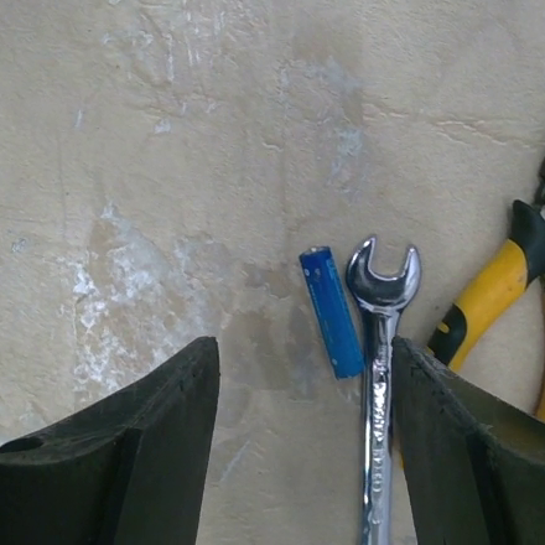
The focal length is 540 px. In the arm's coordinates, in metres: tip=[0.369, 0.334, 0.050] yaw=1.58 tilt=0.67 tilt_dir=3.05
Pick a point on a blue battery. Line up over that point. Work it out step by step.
Blue battery: pixel (315, 259)
Where the gripper would land: (298, 320)
Error right in the image ≈ 0.004 m
Error up in the image ≈ 0.022 m
Image right, in the arm's axes = (cos(yaw), sin(yaw)) = (cos(1.58), sin(1.58)) = (-0.009, 1.000)
Image up, in the arm's axes = (-sin(yaw), cos(yaw)) = (-1.000, -0.009)
Move = error right * image right + error up * image up = 0.004 * (-0.009, 1.000) + 0.022 * (-1.000, -0.009) = (-0.022, 0.004) m
New position = tip + move = (0.369, 0.334) + (-0.022, 0.004) = (0.347, 0.338) m
Length of the move = sqrt((-0.022)^2 + 0.004^2) = 0.022 m
Lined up already (within 0.02 m)? 0.022 >= 0.02, so no
